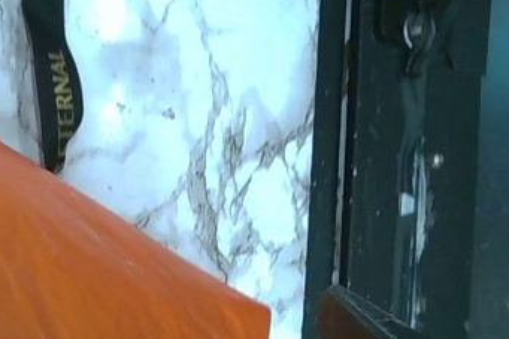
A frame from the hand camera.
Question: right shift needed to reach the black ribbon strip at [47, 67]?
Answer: no

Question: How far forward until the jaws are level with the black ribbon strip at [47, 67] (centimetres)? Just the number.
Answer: 18.2

